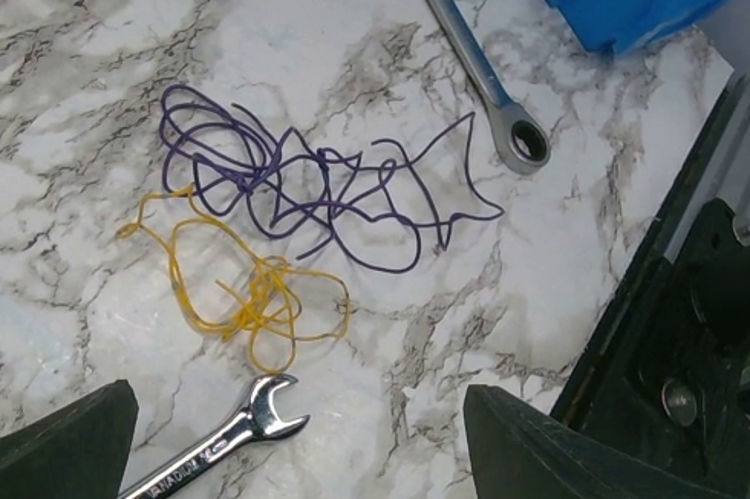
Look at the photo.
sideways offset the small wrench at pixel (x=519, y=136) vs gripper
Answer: Right 129 mm
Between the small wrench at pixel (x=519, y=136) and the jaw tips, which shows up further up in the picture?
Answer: The small wrench at pixel (x=519, y=136)
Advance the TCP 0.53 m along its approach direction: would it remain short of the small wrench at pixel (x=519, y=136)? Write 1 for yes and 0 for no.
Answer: 0
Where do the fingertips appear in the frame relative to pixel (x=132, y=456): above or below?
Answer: Above
